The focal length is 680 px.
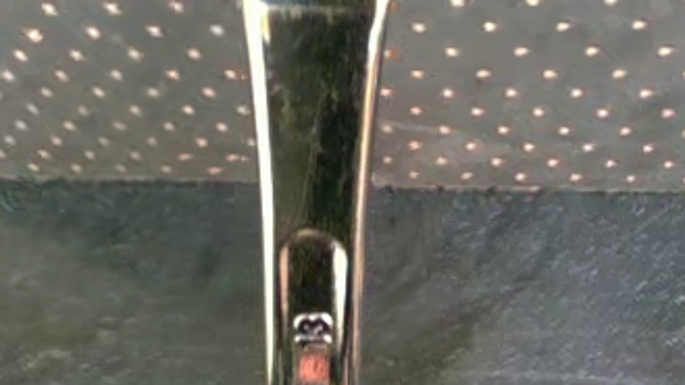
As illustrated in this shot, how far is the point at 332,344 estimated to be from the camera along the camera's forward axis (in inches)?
3.09

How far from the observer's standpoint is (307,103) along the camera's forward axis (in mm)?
70

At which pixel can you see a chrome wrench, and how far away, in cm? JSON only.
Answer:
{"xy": [313, 125], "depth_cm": 7.1}

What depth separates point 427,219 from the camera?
348 mm

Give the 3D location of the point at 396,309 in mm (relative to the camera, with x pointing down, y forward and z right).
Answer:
(57, 331, 26)

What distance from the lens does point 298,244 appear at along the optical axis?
75mm

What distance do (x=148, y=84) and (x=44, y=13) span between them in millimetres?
54

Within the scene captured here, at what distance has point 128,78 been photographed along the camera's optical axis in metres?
0.293

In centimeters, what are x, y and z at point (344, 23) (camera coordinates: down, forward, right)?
(-1.7, 6.8, 0.0)

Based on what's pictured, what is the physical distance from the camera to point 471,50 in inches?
10.46

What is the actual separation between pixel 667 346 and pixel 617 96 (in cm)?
11.8

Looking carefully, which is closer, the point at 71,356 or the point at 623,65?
the point at 623,65

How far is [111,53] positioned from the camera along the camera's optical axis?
27.9cm

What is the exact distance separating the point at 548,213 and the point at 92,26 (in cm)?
23.2

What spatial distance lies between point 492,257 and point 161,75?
180 mm

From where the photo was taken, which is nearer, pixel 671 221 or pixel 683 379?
pixel 683 379

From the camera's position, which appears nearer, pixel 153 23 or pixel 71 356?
pixel 153 23

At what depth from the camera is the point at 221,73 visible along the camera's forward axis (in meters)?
0.286
